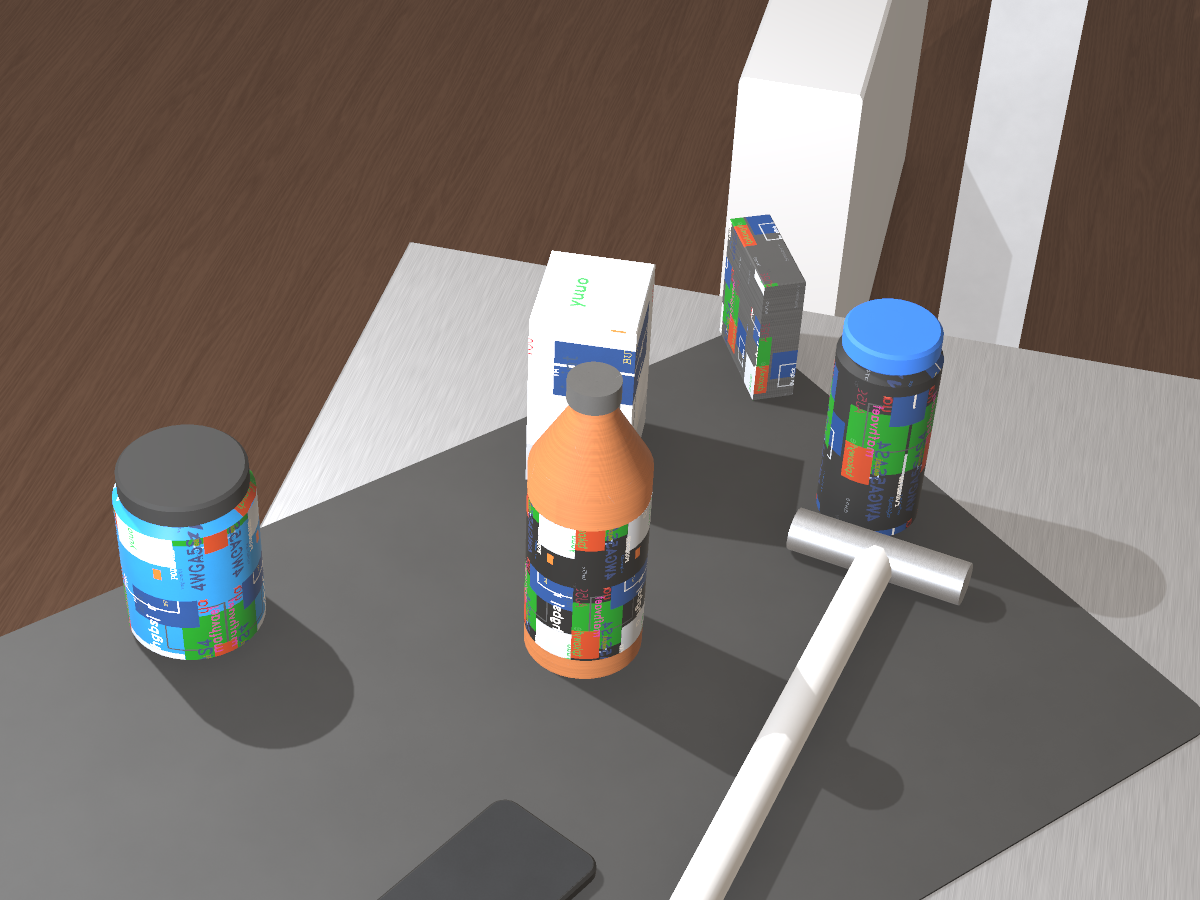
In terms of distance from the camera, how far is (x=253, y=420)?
2.835 m

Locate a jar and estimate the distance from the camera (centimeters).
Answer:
(880, 415), 134.6 centimeters

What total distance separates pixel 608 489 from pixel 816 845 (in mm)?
222

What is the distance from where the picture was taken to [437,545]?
4.585 ft

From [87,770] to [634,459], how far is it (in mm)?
345

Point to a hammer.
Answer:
(813, 679)

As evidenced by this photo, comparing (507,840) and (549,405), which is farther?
(549,405)

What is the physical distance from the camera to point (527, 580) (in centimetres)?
129.9

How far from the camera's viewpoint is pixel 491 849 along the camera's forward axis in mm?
1210

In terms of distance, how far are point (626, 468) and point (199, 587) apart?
250mm

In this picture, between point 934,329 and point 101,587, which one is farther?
point 101,587

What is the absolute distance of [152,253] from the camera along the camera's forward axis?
3.091m

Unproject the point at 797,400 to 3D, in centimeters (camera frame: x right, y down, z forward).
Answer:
(13.1, -3.3, 151.7)

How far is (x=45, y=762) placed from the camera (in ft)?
4.115

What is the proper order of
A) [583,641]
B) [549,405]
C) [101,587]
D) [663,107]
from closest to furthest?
[583,641] < [549,405] < [101,587] < [663,107]

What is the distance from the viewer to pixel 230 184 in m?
3.222

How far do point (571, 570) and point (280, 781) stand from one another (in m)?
0.197

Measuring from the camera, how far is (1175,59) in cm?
358.2

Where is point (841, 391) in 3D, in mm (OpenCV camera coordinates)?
(143, -35, 1355)
